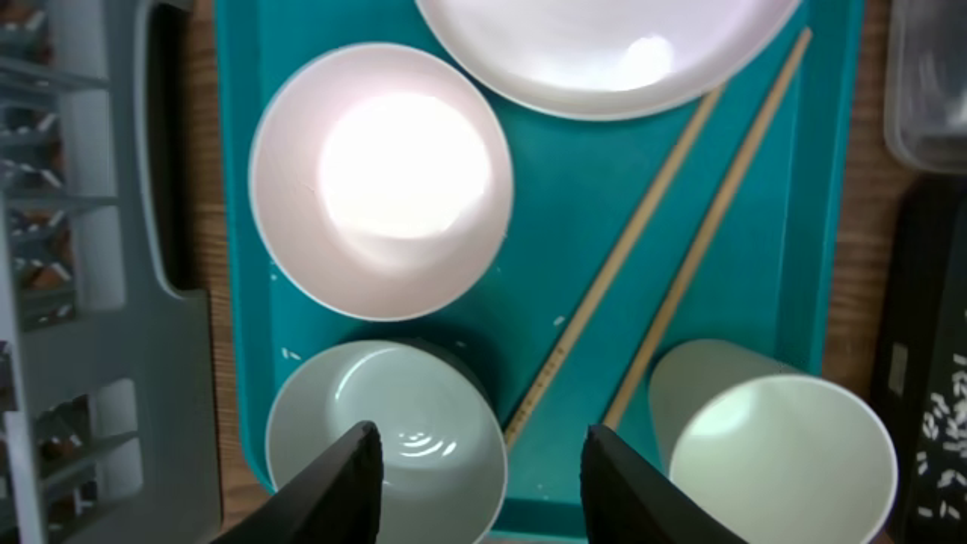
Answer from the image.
left shift needed to align gripper with the teal tray at pixel x=585, y=163? Answer yes or no. -> No.
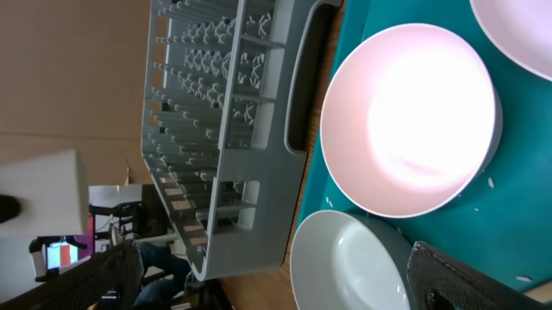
left shift needed to align gripper with the teal tray at pixel x=489, y=228? Answer yes or no. -> No.
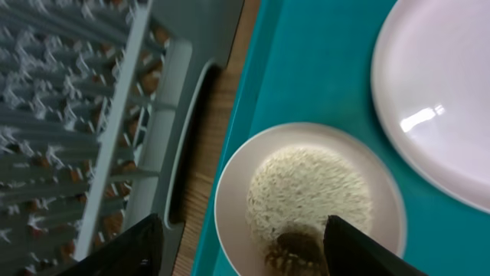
left shift needed to align gripper with the plate at pixel x=431, y=73? Answer yes or no. -> No.
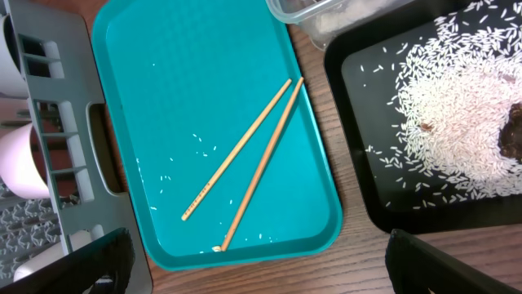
left shift needed to align gripper with the teal serving tray at pixel x=196, y=61? Answer yes or no. -> Yes.
